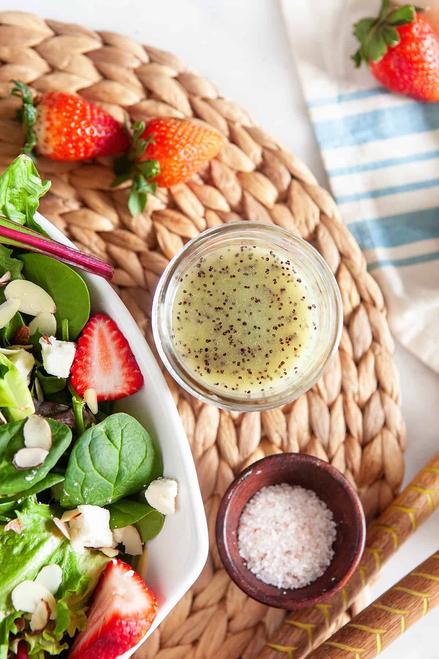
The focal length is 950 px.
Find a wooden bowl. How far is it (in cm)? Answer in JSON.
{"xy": [326, 493], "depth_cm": 42.0}
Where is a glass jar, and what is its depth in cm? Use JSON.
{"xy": [313, 283], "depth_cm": 41.4}
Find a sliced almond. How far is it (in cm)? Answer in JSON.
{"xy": [29, 297], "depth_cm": 37.9}
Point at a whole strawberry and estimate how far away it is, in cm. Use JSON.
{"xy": [67, 126], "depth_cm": 40.3}
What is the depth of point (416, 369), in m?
0.453
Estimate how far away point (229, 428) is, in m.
0.420
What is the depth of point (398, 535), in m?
0.422
